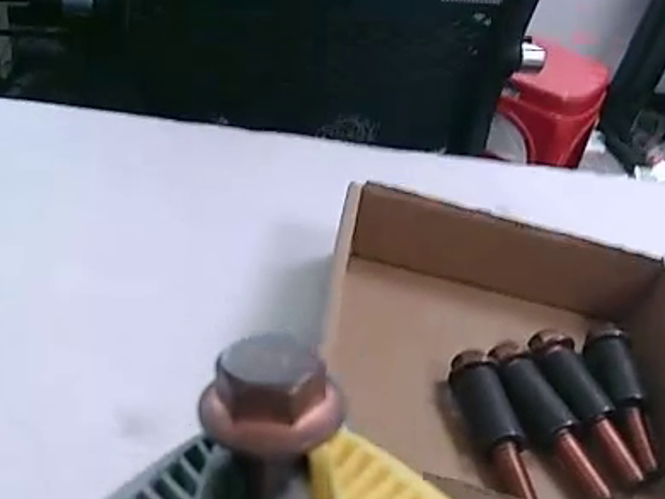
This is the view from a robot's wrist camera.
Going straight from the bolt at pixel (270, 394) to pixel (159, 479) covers 2.0 cm.
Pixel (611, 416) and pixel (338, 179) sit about 19.9 cm from each other.
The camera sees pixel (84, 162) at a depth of 39.8 cm.
